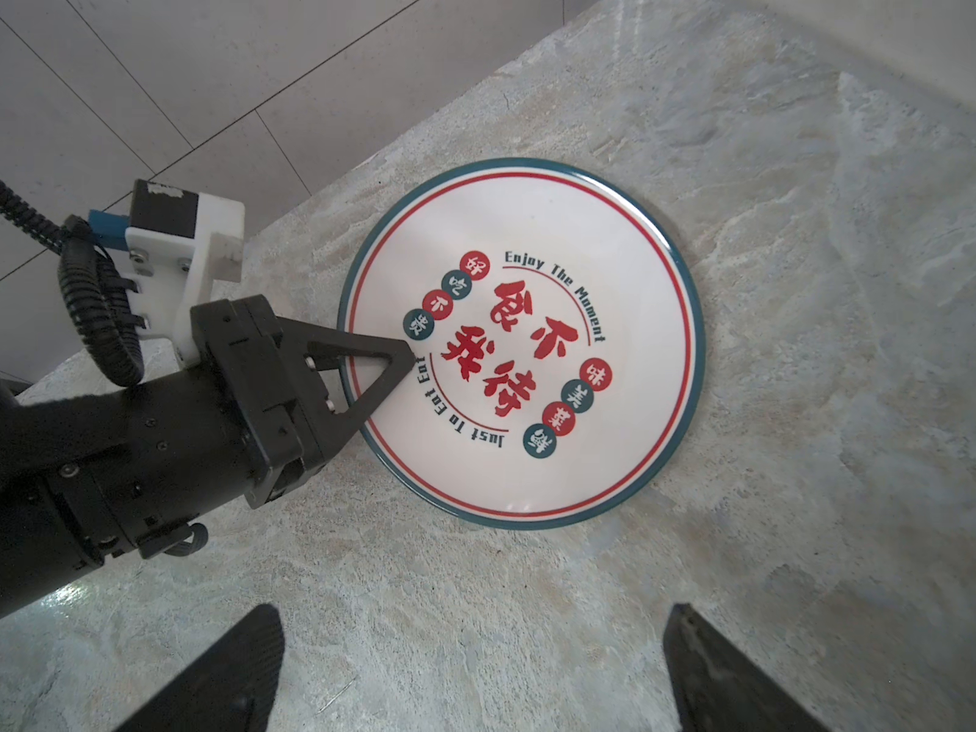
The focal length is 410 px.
sideways alignment to the white teal-rimmed plate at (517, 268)	4 centimeters to the right
forward reach from the jaw tips to the white teal-rimmed plate	20 centimeters
gripper line to the white teal-rimmed plate, vertical (wrist cam)	4 centimeters up
